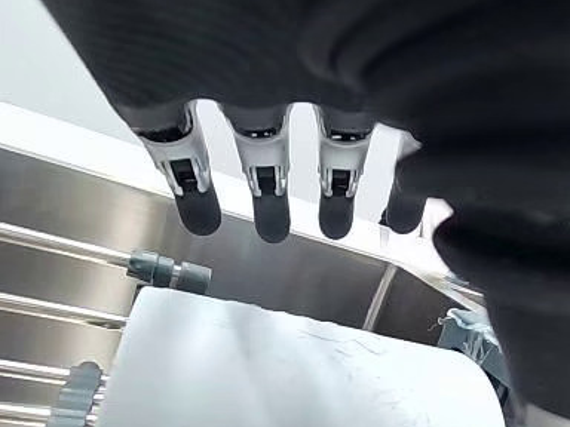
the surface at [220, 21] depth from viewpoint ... 2.7in.
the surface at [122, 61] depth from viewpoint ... 3.4in.
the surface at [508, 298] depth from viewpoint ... 2.3in.
